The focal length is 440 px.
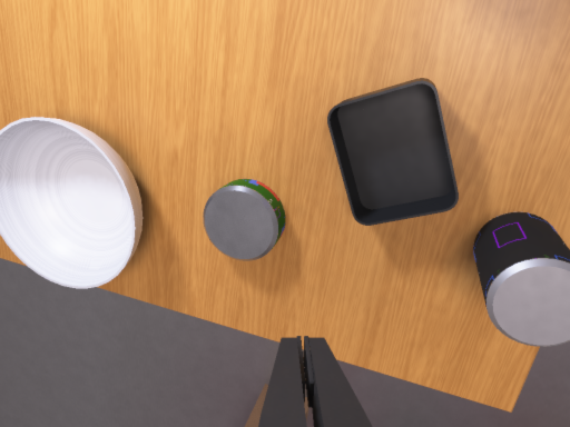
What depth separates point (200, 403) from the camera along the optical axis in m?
1.93

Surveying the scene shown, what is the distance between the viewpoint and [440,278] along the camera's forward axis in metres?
0.46

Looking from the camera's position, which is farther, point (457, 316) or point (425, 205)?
point (457, 316)

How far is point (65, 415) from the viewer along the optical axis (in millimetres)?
2239

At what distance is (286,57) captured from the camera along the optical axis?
0.42 meters

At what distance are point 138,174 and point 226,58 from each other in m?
0.17

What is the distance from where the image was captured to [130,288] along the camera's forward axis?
1.905 ft

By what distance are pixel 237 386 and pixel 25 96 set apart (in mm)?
1571

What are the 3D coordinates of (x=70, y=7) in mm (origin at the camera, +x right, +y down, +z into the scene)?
(-228, -220, 472)

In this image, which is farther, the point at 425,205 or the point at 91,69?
the point at 91,69

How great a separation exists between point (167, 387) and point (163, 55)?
181.1 centimetres

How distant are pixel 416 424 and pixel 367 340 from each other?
1366 mm

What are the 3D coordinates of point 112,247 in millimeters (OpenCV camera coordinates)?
(-211, 42, 543)

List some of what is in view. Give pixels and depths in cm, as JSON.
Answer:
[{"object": "bowl", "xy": [67, 202], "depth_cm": 55.7}, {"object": "tray", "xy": [394, 152], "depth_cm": 42.3}, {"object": "can", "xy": [524, 278], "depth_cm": 32.1}]

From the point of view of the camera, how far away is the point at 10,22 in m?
0.50

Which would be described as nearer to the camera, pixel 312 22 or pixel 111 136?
pixel 312 22

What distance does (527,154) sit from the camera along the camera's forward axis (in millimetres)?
393

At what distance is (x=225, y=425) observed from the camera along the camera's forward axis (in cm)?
193.5
